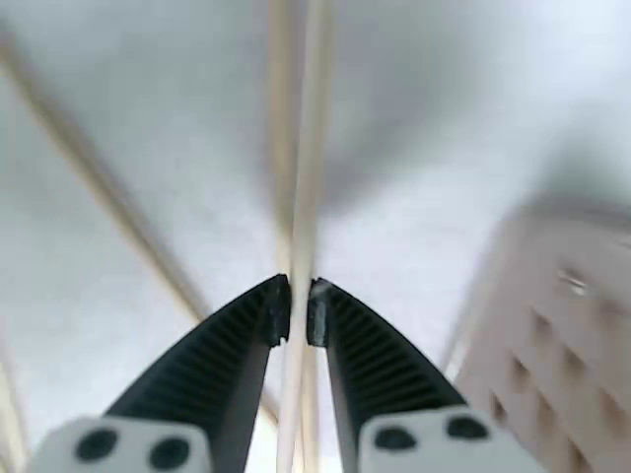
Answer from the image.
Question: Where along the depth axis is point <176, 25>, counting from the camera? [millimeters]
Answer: about 117 mm

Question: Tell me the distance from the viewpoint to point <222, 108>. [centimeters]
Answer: about 12.7 cm

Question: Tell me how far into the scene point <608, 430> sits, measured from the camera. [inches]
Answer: about 3.7 in

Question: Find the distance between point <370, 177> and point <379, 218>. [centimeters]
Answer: about 1.4 cm

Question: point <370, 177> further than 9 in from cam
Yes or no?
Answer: no

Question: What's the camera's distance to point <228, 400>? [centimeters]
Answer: about 8.7 cm

